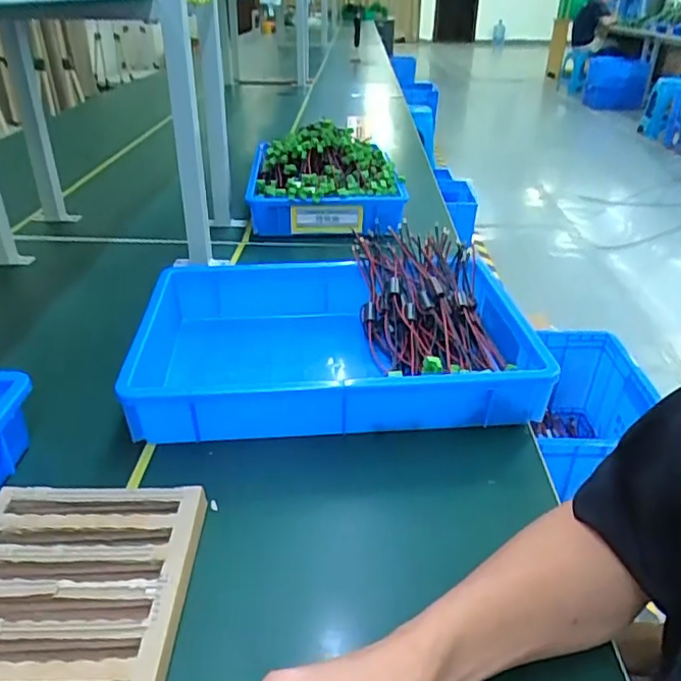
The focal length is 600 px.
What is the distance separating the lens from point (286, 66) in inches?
65.34

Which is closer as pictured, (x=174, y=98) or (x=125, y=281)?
(x=174, y=98)

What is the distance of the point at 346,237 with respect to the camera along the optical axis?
0.98 meters

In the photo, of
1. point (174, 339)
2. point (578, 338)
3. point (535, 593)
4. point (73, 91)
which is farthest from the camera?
point (73, 91)

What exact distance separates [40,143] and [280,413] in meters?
0.64

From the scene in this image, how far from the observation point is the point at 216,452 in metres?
0.58

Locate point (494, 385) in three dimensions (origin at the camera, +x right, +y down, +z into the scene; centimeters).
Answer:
(14.8, 4.3, 57.2)

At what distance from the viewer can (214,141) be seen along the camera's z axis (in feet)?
2.71

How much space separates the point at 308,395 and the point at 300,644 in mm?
208

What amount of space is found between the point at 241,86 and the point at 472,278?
1067 mm

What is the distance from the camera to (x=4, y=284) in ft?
2.85

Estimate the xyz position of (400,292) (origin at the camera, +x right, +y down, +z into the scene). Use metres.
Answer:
(0.074, -0.060, 0.738)

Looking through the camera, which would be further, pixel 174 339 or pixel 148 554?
pixel 174 339

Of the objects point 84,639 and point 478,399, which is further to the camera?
point 478,399

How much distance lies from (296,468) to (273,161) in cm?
60.4

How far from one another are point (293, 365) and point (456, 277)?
244 millimetres

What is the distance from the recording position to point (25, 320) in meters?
0.86

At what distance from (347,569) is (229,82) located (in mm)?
1349

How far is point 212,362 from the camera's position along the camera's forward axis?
0.68 metres

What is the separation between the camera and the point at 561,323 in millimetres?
2674

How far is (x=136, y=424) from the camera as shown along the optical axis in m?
0.56

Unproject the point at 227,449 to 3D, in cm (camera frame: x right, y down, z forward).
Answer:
(-11.0, 10.6, 58.6)

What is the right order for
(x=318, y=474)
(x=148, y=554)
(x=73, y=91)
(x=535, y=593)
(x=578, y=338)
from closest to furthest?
(x=535, y=593)
(x=148, y=554)
(x=318, y=474)
(x=578, y=338)
(x=73, y=91)
